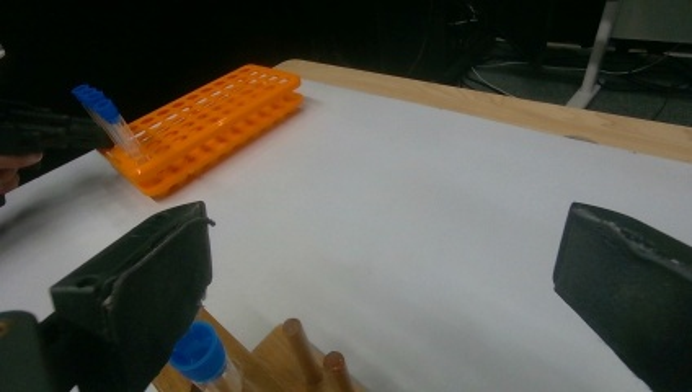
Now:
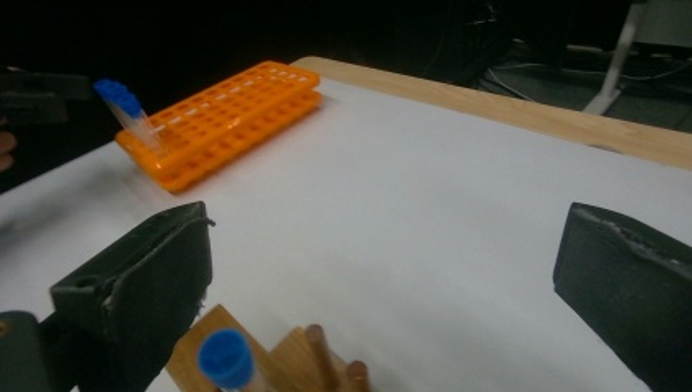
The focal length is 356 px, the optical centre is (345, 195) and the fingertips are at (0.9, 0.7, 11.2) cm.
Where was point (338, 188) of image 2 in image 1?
[321, 187]
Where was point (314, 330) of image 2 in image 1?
[292, 324]
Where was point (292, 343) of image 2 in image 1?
[275, 341]
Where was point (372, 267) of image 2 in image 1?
[356, 263]
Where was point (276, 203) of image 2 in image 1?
[259, 204]
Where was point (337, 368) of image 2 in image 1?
[318, 362]
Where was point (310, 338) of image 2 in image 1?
[289, 333]
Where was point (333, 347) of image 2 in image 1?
[314, 341]
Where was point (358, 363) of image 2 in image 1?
[335, 353]
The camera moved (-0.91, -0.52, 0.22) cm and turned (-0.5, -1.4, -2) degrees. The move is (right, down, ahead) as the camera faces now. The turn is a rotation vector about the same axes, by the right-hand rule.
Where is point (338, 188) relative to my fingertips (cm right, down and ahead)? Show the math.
Same point in image 1: (321, 187)
Lens distortion: small
Without the rotation = (321, 187) rotated by (0.5, 1.4, 2) degrees = (330, 183)
Shift in x = 330 − 338 = -8 px, too small to triangulate
Depth ≈ 36.6 cm
Right of the camera = (x − centre x) × depth / focal length = (338 − 345) × 36.6 / 356 = -0.7 cm
Down from the camera = (y − centre y) × depth / focal length = (188 − 195) × 36.6 / 356 = -0.7 cm
From the fingertips = (right, down, depth) − fingertips = (-0.7, -0.7, 36.6) − (0.9, 0.7, 11.2) = (-1.6, -1.4, 25.4) cm
Would closing now pinch that exact spot? no
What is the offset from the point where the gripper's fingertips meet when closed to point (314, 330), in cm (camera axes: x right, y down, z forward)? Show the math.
Same point in image 1: (292, 324)
Lens distortion: small
Without the rotation = (292, 324) rotated by (0.5, 1.4, 2) degrees = (297, 318)
Shift in x = 297 − 314 = -17 px
Pixels from centre = 297 − 345 = -48 px
Depth = (focal length × move right − pixels from centre × move ahead) / shift = (356 × (-0.91) − (-48) × 0.22) / (-17) = (-323.96 − (-10.56)) / (-17) = -313.4 / (-17) = 18.4 cm
Right of the camera = (x − centre x) × depth / focal length = (314 − 345) × 18.4 / 356 = -1.6 cm
Down from the camera = (y − centre y) × depth / focal length = (330 − 195) × 18.4 / 356 = 7.0 cm
From the fingertips = (right, down, depth) − fingertips = (-1.6, 7.0, 18.4) − (0.9, 0.7, 11.2) = (-2.5, 6.3, 7.2) cm
Would closing now pinch that exact spot? no
